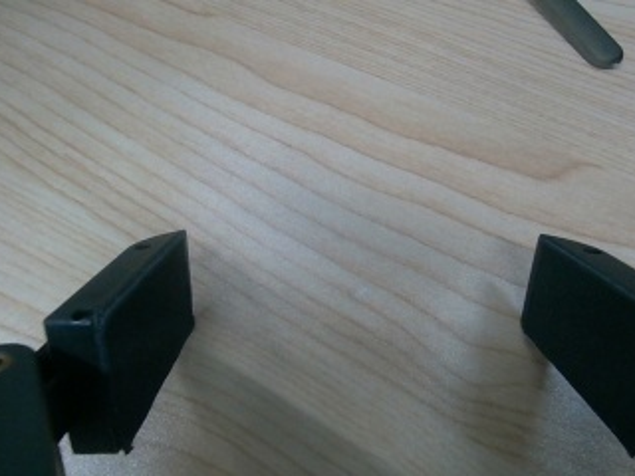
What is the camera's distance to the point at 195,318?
4.22 inches

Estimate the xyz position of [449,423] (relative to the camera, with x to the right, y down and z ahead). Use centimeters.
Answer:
(2.9, 4.1, 9.6)

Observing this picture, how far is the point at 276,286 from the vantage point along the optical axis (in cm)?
11.0

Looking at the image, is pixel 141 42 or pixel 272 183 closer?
pixel 272 183

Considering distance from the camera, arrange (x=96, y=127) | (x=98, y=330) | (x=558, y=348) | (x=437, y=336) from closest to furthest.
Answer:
1. (x=98, y=330)
2. (x=558, y=348)
3. (x=437, y=336)
4. (x=96, y=127)

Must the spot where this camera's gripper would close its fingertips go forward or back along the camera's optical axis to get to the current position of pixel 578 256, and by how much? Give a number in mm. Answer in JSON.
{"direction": "back", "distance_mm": 35}

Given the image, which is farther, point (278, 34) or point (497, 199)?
point (278, 34)

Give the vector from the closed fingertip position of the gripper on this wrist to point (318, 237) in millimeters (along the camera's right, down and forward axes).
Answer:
(-8, -7, 4)

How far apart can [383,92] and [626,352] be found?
4.00 inches

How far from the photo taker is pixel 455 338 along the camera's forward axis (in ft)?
0.343

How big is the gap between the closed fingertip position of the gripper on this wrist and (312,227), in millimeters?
14

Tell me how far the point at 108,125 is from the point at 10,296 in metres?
0.058

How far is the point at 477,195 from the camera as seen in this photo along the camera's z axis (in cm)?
12.2

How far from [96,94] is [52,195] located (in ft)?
0.129

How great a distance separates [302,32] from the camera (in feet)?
0.504

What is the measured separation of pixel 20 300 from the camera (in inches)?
4.29

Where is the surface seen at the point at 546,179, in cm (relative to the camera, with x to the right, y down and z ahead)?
(6.6, -1.7, 12.4)

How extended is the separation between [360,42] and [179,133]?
0.070m

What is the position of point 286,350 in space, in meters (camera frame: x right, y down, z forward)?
(-0.007, 0.027, 0.103)

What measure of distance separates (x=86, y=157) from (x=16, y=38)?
0.214ft

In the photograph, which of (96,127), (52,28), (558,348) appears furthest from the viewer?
(52,28)

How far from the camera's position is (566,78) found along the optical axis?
0.467 feet

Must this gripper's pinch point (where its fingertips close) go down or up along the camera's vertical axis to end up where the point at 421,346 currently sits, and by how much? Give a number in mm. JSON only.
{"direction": "down", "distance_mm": 20}

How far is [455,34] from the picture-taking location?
0.153m

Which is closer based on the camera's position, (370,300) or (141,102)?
(370,300)

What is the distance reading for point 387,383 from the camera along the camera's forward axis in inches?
3.92
